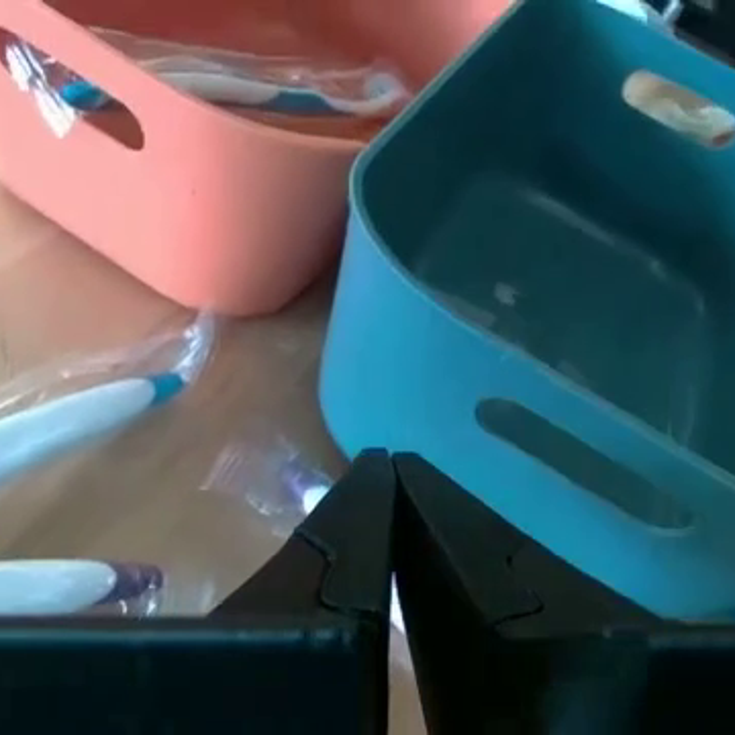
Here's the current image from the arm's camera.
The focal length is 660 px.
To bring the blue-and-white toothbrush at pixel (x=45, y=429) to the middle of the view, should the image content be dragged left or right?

right

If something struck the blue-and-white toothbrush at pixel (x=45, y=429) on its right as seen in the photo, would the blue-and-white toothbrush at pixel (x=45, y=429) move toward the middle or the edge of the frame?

the edge

